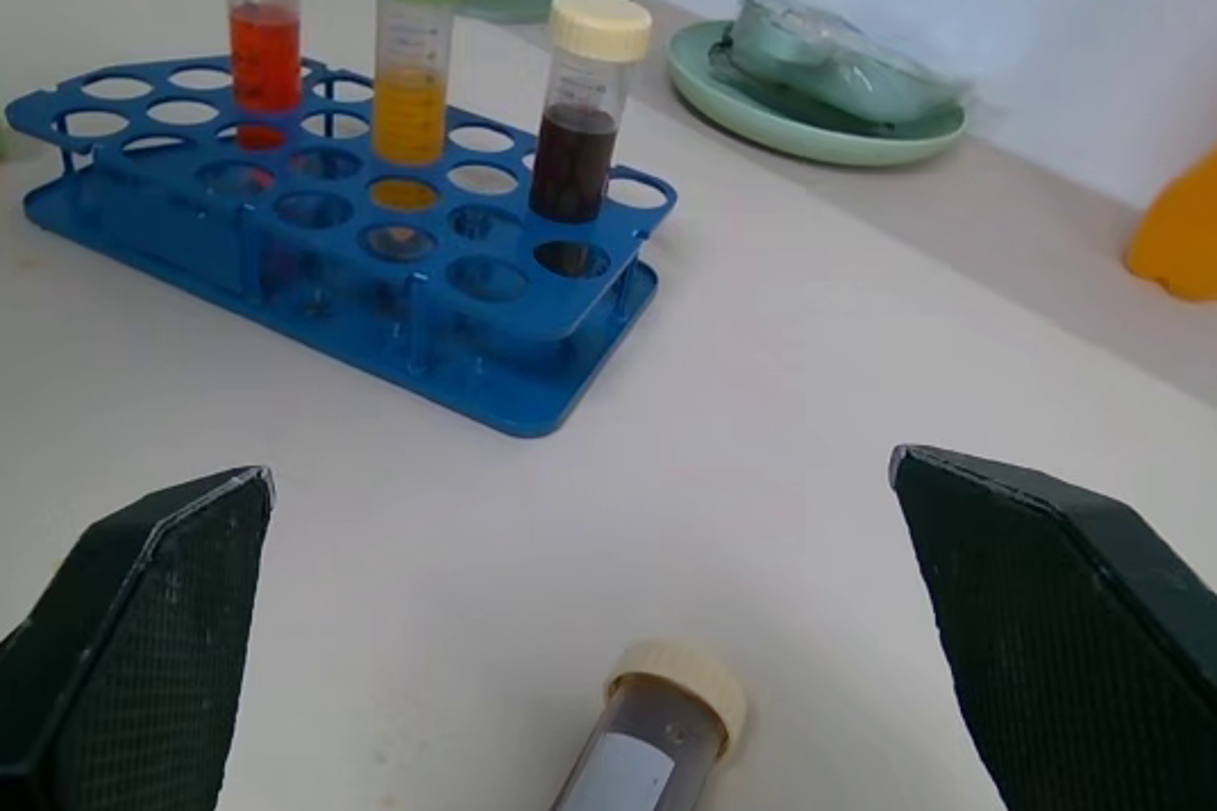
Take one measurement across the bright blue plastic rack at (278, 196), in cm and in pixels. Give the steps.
Real size ≈ 25.4 cm
Edges: (12, 102), (633, 323)
Size in pixels = √((633 − 12)² + (323 − 102)²) = 659 px
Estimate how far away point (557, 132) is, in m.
0.311
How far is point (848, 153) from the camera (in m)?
0.508
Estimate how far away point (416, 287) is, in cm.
28.7
